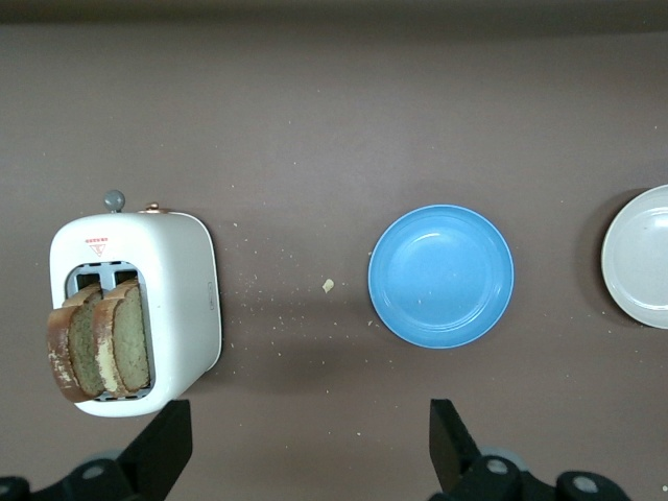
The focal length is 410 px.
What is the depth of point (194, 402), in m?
0.600
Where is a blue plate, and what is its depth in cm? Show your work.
Pixel: (440, 276)
Endpoints: (389, 329), (493, 224)
Size in the image = √((493 - 389)² + (329 - 224)²) = 148 px
Actual size ≈ 20.1 cm
Depth = focal length · actual size / size in the image = 410 · 20.1 / 148 = 55.7 cm
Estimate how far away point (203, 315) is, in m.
0.507
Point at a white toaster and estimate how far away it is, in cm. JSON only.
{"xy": [183, 303], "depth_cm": 45.4}
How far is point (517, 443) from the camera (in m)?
0.590
